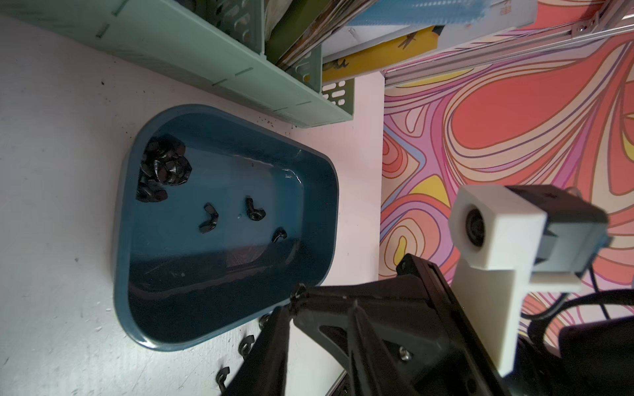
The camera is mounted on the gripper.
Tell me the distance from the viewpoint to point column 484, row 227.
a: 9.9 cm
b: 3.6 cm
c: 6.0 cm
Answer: a: 9.9 cm
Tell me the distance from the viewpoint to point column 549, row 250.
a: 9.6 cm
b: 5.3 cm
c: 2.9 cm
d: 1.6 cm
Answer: a: 9.6 cm
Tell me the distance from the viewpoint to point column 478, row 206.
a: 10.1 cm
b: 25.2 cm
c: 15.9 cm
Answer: a: 10.1 cm
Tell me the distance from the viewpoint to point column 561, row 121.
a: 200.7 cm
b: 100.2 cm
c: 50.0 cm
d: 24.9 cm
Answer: c: 50.0 cm
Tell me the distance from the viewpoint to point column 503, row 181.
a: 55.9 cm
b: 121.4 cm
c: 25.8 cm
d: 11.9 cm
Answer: a: 55.9 cm
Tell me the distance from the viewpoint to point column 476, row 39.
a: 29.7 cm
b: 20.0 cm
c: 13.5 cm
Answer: b: 20.0 cm
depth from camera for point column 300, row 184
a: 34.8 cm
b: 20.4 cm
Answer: a: 34.8 cm
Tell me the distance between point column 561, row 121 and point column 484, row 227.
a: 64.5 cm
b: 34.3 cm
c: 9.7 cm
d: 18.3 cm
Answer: a: 64.5 cm
